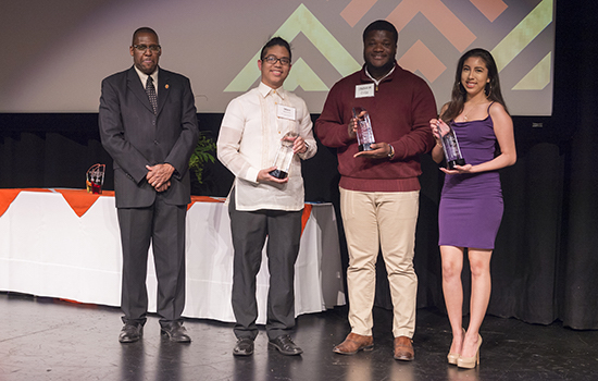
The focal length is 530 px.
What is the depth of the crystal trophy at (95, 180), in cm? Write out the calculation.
Endpoints: (97, 163), (93, 194)
Physical span: about 21.3 cm
Span in the image = sqrt((97 - 93)^2 + (194 - 163)^2) = 31 px
Depth = focal length * physical span / span in the image = 530 * 21.3 / 31 = 364.2 cm
